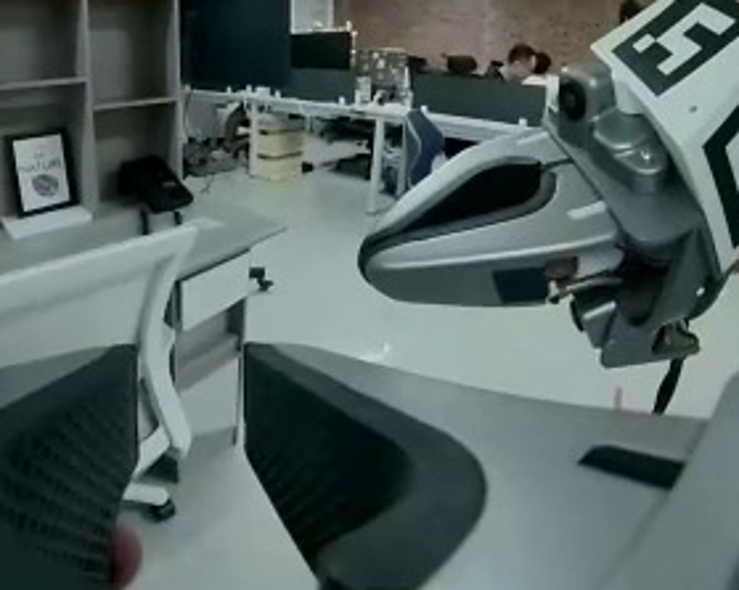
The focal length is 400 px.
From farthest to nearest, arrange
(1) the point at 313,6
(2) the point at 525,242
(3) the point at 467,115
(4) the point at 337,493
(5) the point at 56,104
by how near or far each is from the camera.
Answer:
(1) the point at 313,6 > (3) the point at 467,115 > (5) the point at 56,104 > (2) the point at 525,242 > (4) the point at 337,493

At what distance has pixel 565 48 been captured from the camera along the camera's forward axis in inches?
186.76

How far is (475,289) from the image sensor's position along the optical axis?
0.172m

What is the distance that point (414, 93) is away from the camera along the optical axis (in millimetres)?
2530

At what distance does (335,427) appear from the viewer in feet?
0.300

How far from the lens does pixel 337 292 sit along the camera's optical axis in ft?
6.946

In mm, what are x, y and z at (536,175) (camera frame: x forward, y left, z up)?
(194, -81, 51)

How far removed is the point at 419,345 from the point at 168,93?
144.8 centimetres

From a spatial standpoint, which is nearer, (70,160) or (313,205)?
(70,160)

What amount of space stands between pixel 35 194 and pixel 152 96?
1.364ft

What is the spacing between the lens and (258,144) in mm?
3471

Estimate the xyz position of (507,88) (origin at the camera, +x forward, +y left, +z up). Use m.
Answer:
(2.279, -0.893, 1.139)

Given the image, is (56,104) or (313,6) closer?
(56,104)

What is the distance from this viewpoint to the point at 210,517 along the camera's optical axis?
3.311 ft

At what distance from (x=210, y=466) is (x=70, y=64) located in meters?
1.159

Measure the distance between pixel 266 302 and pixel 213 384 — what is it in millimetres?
822

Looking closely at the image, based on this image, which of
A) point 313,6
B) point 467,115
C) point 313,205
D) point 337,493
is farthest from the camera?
point 313,6

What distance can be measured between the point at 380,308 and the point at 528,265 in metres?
1.905

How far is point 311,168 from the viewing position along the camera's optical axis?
403.8cm

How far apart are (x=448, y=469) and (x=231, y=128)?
4601mm

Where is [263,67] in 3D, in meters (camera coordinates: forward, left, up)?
(1.210, 0.328, 0.782)

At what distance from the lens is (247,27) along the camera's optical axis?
1.154 meters

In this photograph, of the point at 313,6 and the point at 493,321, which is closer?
the point at 493,321
